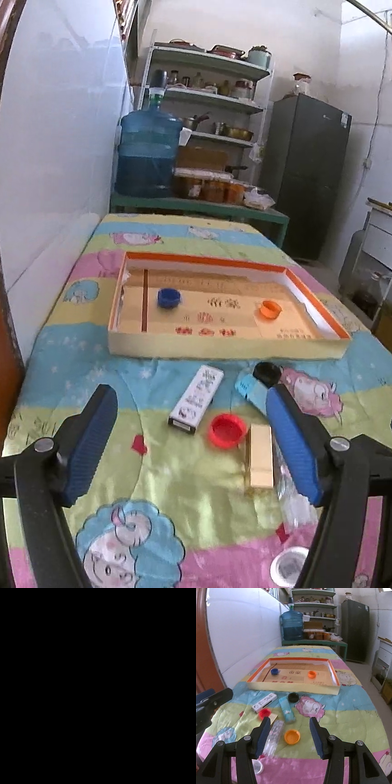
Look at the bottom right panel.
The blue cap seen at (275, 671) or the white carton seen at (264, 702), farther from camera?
The blue cap is deeper.
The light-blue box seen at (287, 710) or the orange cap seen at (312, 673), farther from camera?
The orange cap is deeper.
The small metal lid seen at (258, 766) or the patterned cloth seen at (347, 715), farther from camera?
The patterned cloth is deeper.
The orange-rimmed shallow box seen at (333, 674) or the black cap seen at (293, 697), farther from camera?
The orange-rimmed shallow box is deeper.
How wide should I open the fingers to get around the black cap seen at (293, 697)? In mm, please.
Best guess: 31mm.
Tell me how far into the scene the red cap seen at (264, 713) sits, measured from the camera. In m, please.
It's roughly 0.235m from the lens.
